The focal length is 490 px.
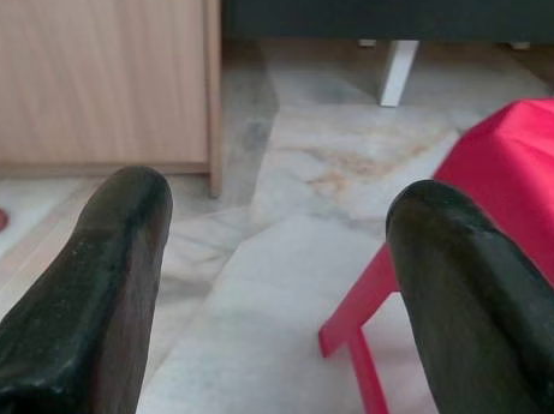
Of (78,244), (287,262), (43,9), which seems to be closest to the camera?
(78,244)

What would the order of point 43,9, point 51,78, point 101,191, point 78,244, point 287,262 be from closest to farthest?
point 78,244 < point 101,191 < point 43,9 < point 51,78 < point 287,262

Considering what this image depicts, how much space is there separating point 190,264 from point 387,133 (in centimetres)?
51.4

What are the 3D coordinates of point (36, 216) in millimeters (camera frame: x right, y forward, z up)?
(-418, 821, -17)

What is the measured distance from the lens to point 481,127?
1.275 ft

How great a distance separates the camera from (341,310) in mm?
656

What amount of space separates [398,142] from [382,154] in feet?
0.182

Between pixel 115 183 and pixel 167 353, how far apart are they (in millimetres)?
651

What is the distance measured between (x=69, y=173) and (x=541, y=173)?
29.09 inches

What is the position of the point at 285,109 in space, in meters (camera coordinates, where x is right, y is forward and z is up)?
(0.017, 1.062, 0.214)

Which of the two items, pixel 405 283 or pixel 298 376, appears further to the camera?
pixel 298 376

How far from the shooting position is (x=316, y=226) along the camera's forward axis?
867 millimetres

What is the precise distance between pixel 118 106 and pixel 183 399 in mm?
426

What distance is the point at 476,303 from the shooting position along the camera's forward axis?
0.071m

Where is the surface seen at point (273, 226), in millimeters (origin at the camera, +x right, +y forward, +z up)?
(-8, 858, -32)

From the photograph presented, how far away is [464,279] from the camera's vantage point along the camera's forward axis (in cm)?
7.4

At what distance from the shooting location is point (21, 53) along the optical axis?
2.042 feet

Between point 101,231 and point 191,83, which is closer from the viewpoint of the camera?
point 101,231

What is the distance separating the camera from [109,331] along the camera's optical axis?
0.199 feet

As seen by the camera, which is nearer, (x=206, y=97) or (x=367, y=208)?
(x=206, y=97)

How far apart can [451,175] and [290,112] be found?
68.3 centimetres

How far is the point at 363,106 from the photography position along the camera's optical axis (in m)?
1.094

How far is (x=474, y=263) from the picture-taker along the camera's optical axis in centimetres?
7.4
